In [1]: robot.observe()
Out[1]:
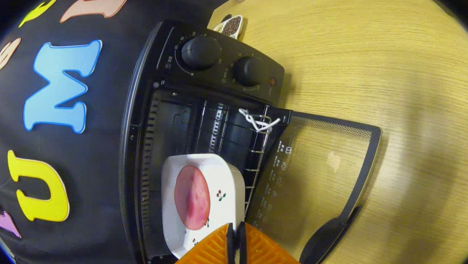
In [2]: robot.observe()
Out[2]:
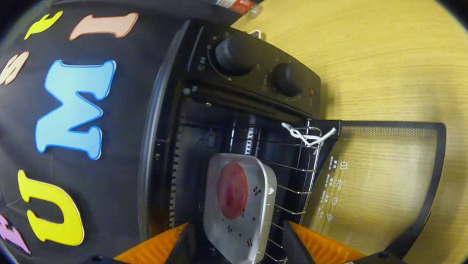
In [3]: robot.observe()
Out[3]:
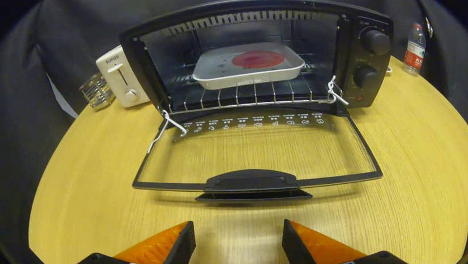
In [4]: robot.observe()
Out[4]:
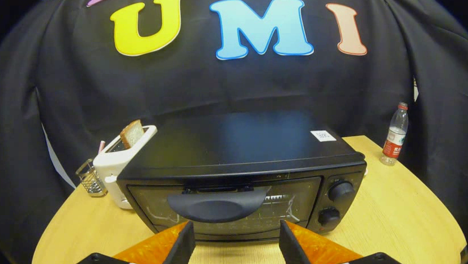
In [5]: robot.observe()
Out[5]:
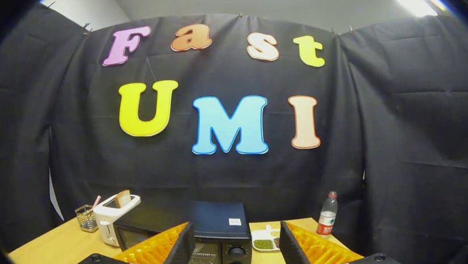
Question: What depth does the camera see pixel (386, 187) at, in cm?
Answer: Pixel (386, 187) sits 60 centimeters from the camera.

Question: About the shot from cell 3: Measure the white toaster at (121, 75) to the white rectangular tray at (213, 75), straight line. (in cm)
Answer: The straight-line distance between the white toaster at (121, 75) and the white rectangular tray at (213, 75) is 21 centimeters.

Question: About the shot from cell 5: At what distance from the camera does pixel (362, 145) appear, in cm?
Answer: Along the camera's viewing axis, pixel (362, 145) is 81 centimeters out.

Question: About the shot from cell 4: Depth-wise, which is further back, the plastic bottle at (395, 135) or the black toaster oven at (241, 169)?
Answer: Measured from the camera, the farther of the plastic bottle at (395, 135) and the black toaster oven at (241, 169) is the plastic bottle.

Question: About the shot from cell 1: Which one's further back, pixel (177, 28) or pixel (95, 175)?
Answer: Seen from the camera, of pixel (177, 28) and pixel (95, 175) the further one is pixel (95, 175).

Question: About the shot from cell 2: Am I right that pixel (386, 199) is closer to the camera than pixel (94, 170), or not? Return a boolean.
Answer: True

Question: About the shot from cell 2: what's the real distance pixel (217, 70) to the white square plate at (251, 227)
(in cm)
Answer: Between pixel (217, 70) and the white square plate at (251, 227), the distance is 16 centimeters.

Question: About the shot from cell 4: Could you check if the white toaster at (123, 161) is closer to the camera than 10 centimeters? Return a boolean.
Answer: False

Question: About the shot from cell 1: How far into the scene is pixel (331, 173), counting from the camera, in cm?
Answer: The depth of pixel (331, 173) is 18 centimeters.

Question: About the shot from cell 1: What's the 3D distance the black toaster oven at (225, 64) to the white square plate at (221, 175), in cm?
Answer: Taking depth into account, the black toaster oven at (225, 64) and the white square plate at (221, 175) are 13 centimeters apart.

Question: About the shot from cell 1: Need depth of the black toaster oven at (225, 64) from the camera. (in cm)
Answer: The camera depth at the black toaster oven at (225, 64) is 18 centimeters.

